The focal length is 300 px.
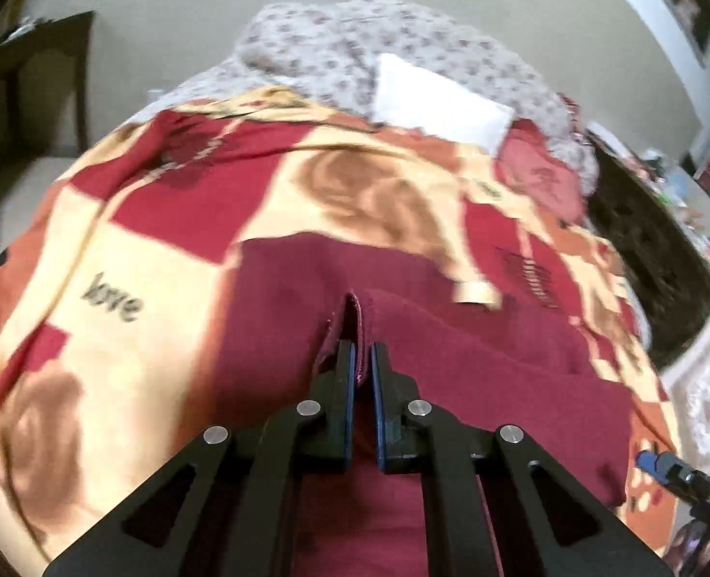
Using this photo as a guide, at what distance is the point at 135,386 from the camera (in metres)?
0.14

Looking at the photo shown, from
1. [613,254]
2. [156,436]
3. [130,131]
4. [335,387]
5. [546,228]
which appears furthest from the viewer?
[613,254]

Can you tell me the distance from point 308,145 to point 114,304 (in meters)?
0.26

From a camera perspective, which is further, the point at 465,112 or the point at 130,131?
the point at 465,112

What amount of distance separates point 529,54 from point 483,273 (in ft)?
3.77

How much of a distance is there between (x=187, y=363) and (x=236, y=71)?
82.7 cm

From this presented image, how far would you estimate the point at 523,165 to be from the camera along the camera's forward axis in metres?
0.73

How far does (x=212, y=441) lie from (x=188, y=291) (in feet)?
0.49

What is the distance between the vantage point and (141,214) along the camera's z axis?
0.20 meters

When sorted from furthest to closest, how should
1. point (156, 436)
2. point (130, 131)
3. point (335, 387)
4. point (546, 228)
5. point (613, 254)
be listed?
1. point (613, 254)
2. point (546, 228)
3. point (130, 131)
4. point (156, 436)
5. point (335, 387)

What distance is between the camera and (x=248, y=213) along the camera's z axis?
0.805ft

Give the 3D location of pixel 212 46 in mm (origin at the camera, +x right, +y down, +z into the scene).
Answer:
(-550, -916, 761)

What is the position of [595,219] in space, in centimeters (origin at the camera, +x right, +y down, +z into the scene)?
(107.2, -30.0, 98.7)

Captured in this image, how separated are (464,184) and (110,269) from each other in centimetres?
47.1

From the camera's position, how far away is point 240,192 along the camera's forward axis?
263 mm

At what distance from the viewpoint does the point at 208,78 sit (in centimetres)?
59.6

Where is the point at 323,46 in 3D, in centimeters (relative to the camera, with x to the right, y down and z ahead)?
(-8.7, -63.5, 59.5)

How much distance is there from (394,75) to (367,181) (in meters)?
0.53

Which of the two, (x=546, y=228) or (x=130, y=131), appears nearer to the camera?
(x=130, y=131)

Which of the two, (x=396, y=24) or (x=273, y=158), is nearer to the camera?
(x=273, y=158)

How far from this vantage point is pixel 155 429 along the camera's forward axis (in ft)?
0.44

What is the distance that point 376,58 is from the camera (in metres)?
0.62

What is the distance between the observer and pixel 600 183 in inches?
37.20
